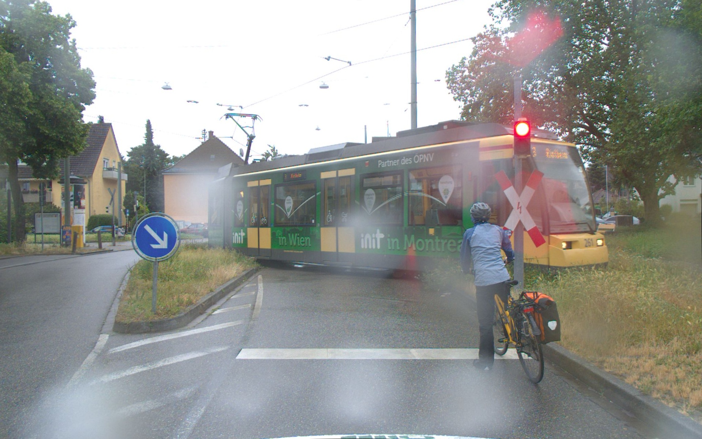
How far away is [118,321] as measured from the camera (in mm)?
8316

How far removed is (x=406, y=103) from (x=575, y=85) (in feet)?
43.5

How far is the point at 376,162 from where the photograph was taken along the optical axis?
14.6 m

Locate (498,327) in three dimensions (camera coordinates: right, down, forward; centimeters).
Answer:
(148, 111, 614)

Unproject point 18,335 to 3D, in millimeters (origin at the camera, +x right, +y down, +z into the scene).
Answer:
(-4545, 1532, 7933)

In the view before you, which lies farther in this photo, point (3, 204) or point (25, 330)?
point (3, 204)

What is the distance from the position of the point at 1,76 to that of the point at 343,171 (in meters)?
14.4

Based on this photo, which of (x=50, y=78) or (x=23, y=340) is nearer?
(x=23, y=340)

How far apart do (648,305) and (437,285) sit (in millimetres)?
5486

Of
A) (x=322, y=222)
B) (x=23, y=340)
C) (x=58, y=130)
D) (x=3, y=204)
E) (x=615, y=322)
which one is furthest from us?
(x=3, y=204)

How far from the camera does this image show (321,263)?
53.4 ft

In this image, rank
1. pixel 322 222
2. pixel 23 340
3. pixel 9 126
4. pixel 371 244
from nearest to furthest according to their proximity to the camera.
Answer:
1. pixel 23 340
2. pixel 371 244
3. pixel 322 222
4. pixel 9 126

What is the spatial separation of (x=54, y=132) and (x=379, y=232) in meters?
20.2

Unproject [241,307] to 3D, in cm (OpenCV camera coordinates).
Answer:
(-180, 137, 924)

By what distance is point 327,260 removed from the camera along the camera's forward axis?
641 inches

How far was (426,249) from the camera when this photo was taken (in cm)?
1318

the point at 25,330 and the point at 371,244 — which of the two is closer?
the point at 25,330

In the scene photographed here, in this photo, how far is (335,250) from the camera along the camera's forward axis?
15.9 metres

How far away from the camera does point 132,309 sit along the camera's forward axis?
28.5 ft

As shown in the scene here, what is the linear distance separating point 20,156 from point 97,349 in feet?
74.5

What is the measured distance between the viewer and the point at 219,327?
8.29m

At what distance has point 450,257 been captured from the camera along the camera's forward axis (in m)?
12.4

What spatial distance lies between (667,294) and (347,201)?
951cm
